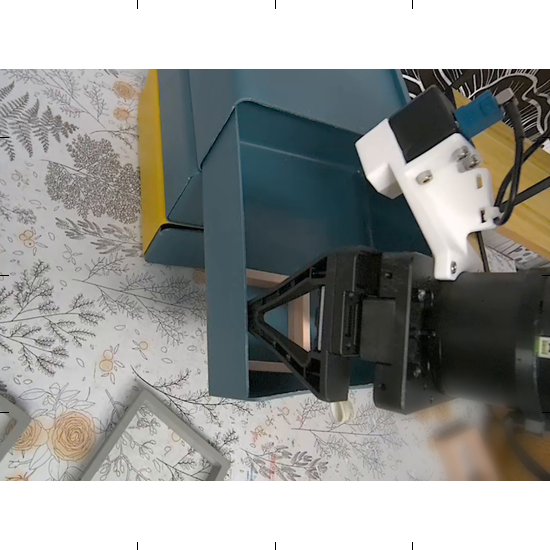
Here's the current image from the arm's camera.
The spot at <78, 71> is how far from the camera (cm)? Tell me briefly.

Depth: 45.9 cm.

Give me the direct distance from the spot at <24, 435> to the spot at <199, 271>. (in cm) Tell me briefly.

Roughly 24.0 cm in a straight line.

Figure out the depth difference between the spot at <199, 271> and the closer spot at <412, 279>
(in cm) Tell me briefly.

Something like 26.2 cm.

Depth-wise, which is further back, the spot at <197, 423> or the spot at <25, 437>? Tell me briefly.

The farther one is the spot at <197, 423>.

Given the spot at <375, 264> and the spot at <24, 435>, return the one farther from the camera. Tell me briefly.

The spot at <24, 435>.

